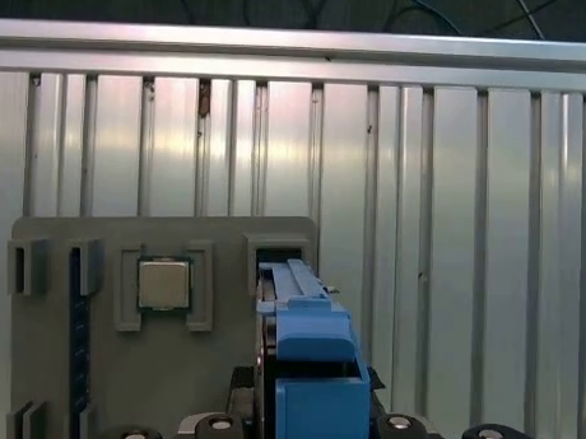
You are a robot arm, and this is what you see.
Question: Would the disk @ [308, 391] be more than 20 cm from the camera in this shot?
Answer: No.

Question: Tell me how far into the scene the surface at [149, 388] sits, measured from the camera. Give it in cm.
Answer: 34

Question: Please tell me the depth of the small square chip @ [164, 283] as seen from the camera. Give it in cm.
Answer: 33

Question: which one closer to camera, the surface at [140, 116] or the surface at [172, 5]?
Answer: surface at [140, 116]

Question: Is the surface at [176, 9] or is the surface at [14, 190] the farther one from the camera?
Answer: surface at [176, 9]

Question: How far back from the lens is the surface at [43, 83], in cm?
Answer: 34

